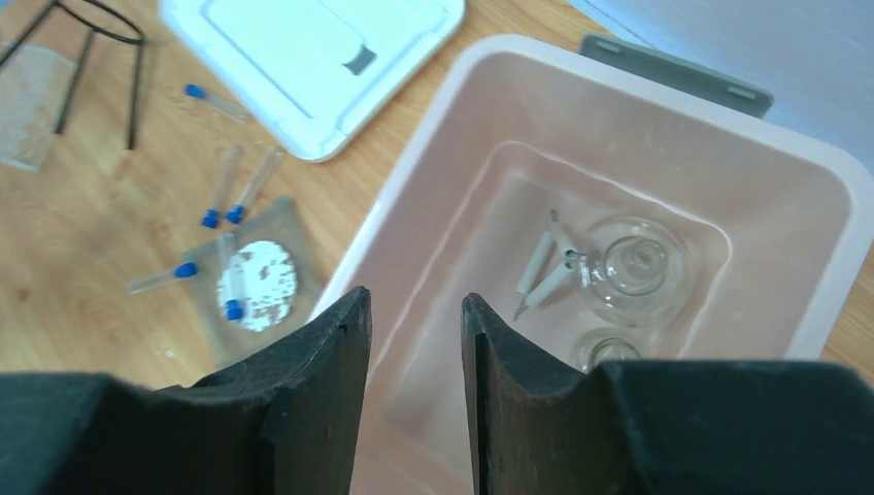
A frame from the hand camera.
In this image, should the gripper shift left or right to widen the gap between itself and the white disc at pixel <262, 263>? right
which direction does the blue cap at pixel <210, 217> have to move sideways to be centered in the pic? right
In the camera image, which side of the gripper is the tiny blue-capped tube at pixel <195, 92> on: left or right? left
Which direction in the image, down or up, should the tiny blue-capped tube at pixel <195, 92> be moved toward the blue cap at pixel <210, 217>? down
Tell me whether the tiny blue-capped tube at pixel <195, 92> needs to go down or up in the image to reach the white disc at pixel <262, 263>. down
